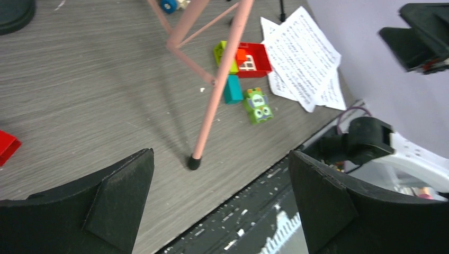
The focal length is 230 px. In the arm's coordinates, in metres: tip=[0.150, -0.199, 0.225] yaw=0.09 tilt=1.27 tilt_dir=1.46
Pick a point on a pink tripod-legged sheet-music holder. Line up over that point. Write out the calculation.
Pink tripod-legged sheet-music holder: at (194, 10)
Where the gripper would land: (140, 185)
Gap right in the image ≈ 0.011 m
Gap up in the image ≈ 0.209 m
Image right, in the arm's axes = (cos(yaw), sin(yaw)) = (cos(0.09), sin(0.09)) = (0.996, 0.090)
Image up, in the arm's axes = (-sin(yaw), cos(yaw)) = (-0.090, 0.996)
Move = gap right * image right + gap up * image up = 0.011 * (0.996, 0.090) + 0.209 * (-0.090, 0.996) = (-0.008, 0.209) m
New position = tip + move = (0.150, -0.199) + (-0.008, 0.209) = (0.142, 0.010) m
Length of the move = sqrt((-0.008)^2 + 0.209^2) = 0.209 m
Lined up before moving (within 0.02 m)? 0.209 >= 0.02, so no
